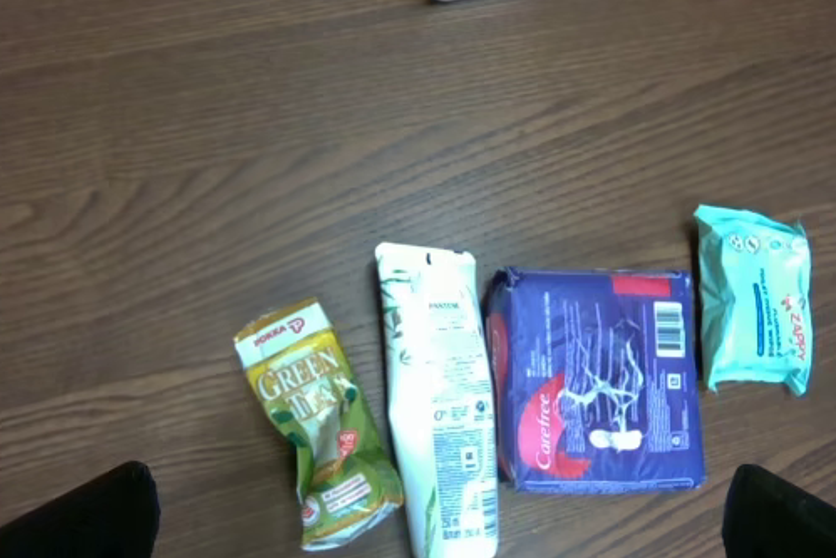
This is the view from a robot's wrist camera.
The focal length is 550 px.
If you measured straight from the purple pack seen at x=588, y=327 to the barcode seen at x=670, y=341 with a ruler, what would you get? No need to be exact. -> roughly 51 millimeters
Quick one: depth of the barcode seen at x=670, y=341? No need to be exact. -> roughly 319 millimeters
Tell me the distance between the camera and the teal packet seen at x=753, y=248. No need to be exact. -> roughly 369 millimeters
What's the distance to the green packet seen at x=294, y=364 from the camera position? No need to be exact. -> roughly 301 millimeters
